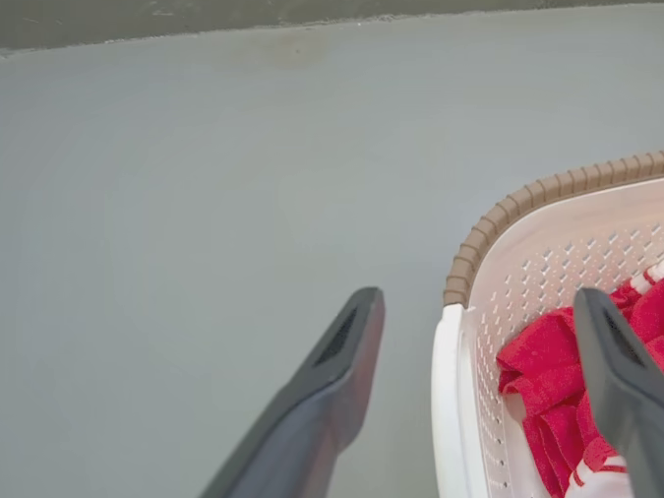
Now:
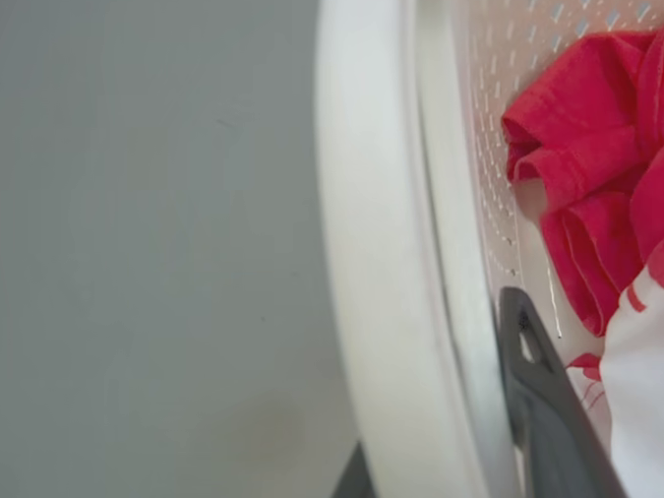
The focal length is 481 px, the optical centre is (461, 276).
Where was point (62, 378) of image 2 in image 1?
out of view
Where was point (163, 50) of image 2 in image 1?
[152, 432]
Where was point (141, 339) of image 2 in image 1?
out of view
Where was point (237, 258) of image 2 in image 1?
out of view
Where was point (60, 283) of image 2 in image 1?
out of view
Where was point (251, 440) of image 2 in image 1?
out of view
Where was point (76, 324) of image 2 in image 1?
out of view
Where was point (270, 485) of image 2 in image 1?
out of view
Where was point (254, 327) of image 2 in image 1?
out of view
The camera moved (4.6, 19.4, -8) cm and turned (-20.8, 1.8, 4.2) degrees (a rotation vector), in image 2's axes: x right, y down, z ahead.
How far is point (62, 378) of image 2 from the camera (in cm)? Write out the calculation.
In image 1: out of view, so can't triangulate
Depth ≈ 37.8 cm
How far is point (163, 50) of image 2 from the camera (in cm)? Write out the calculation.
In image 1: (152, 432)
Lens distortion: too large to triangulate
Depth ≈ 40.0 cm
